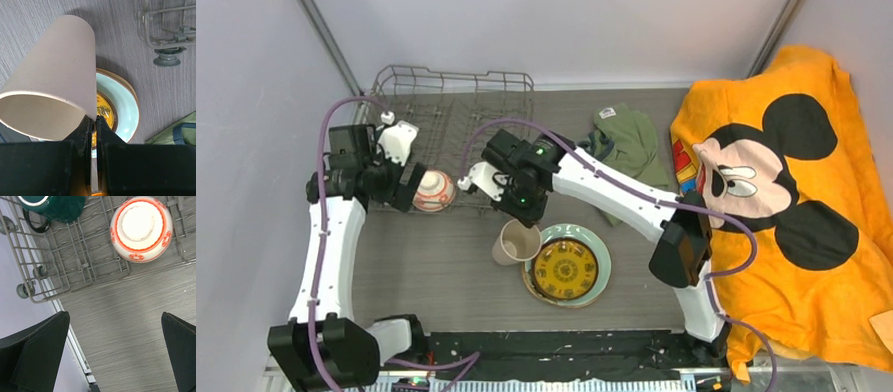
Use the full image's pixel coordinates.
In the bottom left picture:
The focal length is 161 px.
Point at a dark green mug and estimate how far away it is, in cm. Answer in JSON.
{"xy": [53, 204], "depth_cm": 24.6}
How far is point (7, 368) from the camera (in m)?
0.065
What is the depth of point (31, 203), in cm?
24.2
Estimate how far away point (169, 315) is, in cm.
13.1
